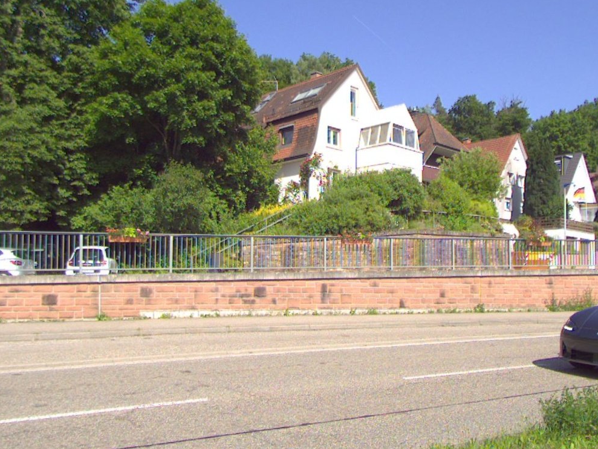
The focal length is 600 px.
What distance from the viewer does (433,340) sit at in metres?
11.7

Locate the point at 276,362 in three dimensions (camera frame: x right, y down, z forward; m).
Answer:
(-0.34, 1.99, 8.80)

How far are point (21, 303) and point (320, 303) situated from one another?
26.4ft

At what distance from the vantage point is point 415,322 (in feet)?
49.8

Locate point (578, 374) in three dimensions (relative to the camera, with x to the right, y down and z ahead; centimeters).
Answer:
(390, 202, 829)

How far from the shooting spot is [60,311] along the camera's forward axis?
14.2 meters

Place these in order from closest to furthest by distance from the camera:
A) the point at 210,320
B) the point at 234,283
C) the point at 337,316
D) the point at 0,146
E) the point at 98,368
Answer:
the point at 98,368 → the point at 210,320 → the point at 337,316 → the point at 234,283 → the point at 0,146

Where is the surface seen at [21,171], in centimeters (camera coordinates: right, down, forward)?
(-1226, -223, 2620)

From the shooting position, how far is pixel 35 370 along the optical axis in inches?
314

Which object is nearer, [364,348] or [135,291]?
[364,348]

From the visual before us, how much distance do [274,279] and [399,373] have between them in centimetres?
889

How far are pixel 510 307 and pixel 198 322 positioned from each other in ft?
35.3

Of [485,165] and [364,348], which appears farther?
[485,165]

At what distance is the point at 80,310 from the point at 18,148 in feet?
45.2

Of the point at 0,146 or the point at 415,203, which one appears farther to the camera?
the point at 415,203

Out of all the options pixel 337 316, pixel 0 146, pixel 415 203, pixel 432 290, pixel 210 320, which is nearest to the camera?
pixel 210 320

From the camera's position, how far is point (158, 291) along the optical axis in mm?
15399

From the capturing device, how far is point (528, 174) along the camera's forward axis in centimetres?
6136

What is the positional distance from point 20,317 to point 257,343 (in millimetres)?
6342

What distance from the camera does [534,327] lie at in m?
14.6

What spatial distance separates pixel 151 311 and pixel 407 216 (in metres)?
15.4

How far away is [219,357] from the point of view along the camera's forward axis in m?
9.25

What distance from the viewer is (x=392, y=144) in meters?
36.1
